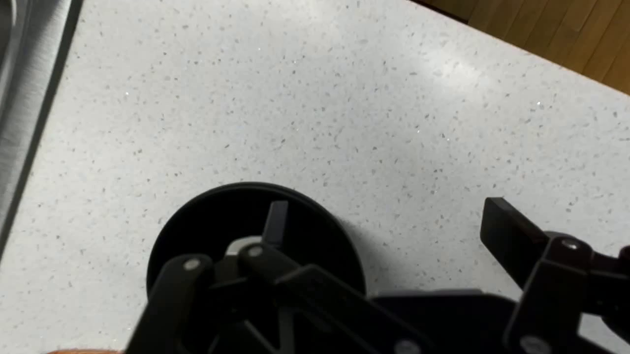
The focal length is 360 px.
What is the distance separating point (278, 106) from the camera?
24.4 centimetres

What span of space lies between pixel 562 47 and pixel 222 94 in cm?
110.4

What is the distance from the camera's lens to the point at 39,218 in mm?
272

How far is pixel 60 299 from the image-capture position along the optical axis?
278mm

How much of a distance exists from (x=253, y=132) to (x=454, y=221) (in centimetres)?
14.9

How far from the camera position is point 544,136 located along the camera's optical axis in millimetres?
228

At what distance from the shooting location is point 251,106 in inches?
9.68

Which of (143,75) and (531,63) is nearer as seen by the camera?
(531,63)

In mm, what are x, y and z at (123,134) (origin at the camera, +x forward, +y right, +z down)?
(258, -140, -28)

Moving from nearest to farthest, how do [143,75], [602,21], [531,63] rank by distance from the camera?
1. [531,63]
2. [143,75]
3. [602,21]

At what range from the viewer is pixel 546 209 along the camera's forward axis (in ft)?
0.764

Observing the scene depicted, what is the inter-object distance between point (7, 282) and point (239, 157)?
0.702ft

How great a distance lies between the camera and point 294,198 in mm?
188

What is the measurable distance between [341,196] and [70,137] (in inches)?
7.94

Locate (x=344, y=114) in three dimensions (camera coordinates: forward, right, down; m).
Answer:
(0.240, 0.018, -0.039)

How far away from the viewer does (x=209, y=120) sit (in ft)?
0.820

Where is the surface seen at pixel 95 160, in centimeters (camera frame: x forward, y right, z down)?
(26.2, -16.2, -0.9)

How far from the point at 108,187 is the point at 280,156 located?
0.131 meters

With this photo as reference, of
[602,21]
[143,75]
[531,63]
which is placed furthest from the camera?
[602,21]

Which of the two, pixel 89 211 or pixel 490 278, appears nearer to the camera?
pixel 490 278

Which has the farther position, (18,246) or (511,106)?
(18,246)

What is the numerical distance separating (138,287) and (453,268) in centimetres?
22.9

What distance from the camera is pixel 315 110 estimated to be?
242mm
